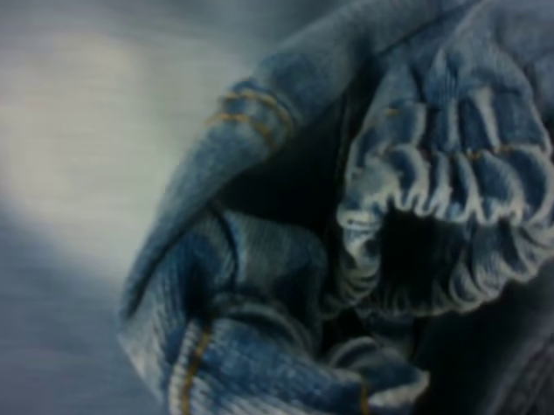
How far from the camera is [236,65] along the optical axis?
17.6 cm

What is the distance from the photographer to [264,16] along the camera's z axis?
17.2 centimetres

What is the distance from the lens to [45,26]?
0.571 feet

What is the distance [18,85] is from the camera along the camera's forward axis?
7.04 inches

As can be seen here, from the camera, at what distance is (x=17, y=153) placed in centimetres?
18.4

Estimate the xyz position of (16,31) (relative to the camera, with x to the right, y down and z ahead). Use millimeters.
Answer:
(-85, -57, 174)

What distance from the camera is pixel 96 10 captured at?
17.3cm

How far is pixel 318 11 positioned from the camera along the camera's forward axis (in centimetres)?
17.2

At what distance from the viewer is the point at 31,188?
0.187m

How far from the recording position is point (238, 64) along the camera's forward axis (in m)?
0.176
